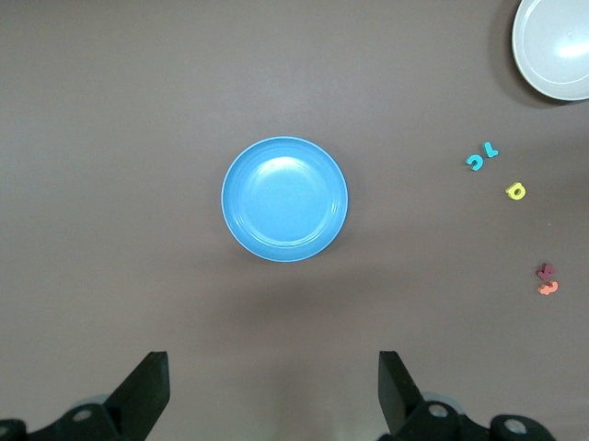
Tell me the distance from the viewpoint to the blue plate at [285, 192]. Roughly is fine. Reply in plain English.

The camera is separated from the blue plate by 23 inches.

If I want the jaws centered on the blue plate vertically in the wrist view, how far up or down do I go? Roughly is fine. Reply in plain English.

In the end effector frame, the vertical misalignment between the approach axis and the blue plate is 3 inches up.

